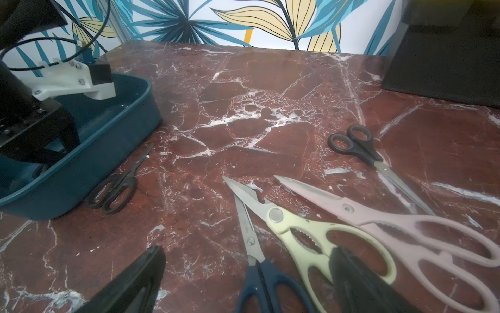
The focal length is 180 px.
How far is the cream scissors at (280, 220) laterally from where the fingertips are, in centimetres? Round it. Spell it out. Right four centimetres.
The gripper tips — how far from the blue-handled scissors at (264, 276), in centimetres? Round it. Spell it out. Nine centimetres.
Tell me the distance from the viewpoint to the small black scissors at (117, 183). Give it in centimetres. Round it. Spell it out. Twenty-five centimetres.
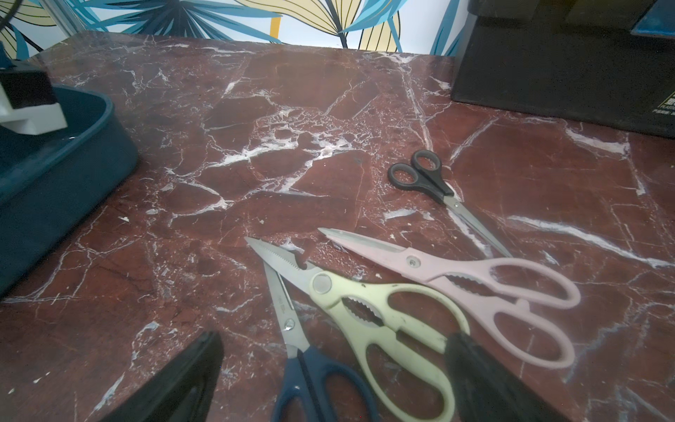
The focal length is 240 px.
The gripper tips — how far from the blue-handled scissors at (308, 370), in centimetres? Round it. Spell it out. Nine centimetres.
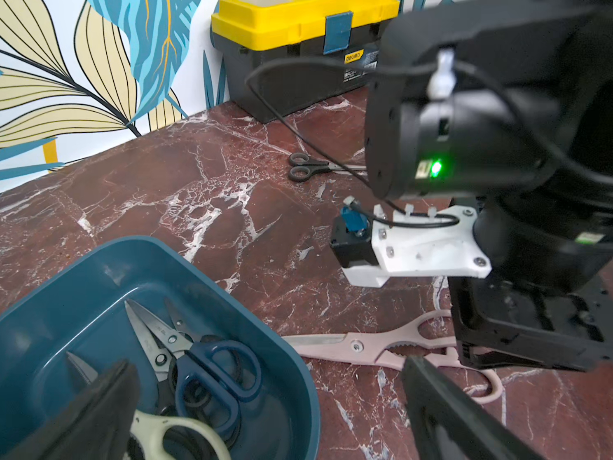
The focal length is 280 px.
The gripper tips — how far from the black-handled scissors at (307, 167), in centimetres? Round it. Spell it out. Thirty-seven centimetres.
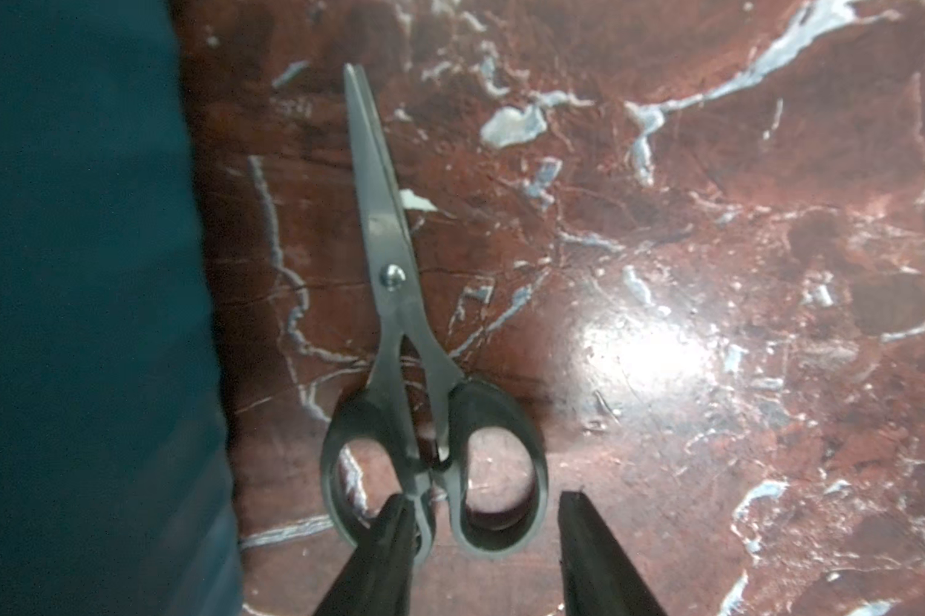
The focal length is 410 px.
The gripper tips — how far from the scissors at (472, 405), in centimetres? Round it. Spell it out. Two centimetres.
